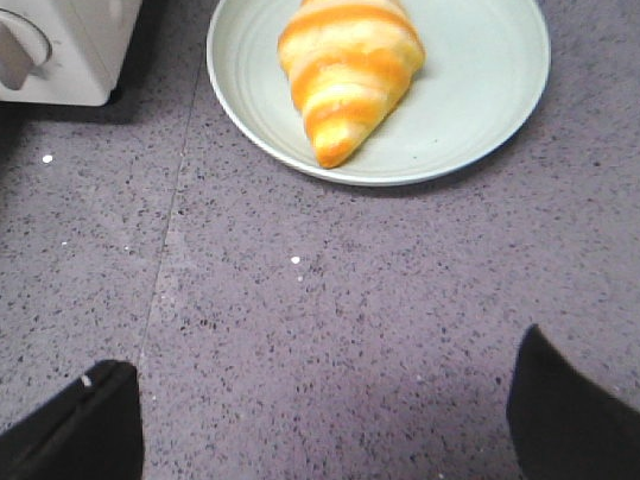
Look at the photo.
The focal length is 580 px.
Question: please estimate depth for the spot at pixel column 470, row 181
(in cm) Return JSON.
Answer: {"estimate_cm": 32.9}

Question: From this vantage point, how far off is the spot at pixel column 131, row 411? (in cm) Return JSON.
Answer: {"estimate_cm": 11.0}

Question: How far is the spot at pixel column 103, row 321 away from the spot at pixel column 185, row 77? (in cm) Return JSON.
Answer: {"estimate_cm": 16.2}

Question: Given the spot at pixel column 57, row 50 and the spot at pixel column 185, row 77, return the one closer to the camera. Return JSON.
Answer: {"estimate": "spot at pixel column 57, row 50"}

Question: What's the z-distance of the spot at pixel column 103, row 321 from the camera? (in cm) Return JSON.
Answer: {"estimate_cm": 30.0}

